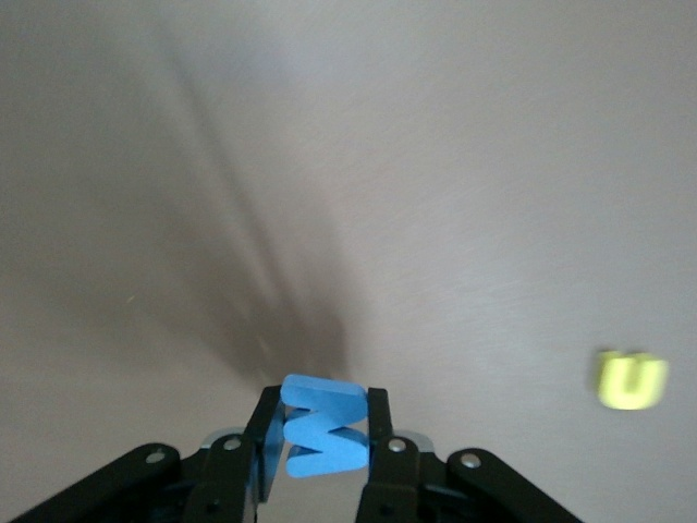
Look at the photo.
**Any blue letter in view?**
Yes.

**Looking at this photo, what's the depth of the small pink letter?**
No small pink letter in this image.

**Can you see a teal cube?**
No.

